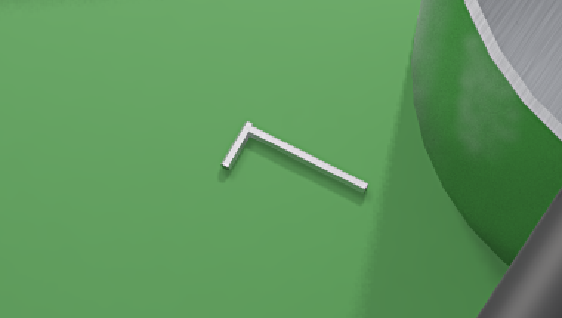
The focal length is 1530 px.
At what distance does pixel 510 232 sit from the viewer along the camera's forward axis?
0.43 meters

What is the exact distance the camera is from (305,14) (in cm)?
48.3

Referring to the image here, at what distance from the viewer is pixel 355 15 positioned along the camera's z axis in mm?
483

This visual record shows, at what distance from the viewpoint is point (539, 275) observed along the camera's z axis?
0.35 meters
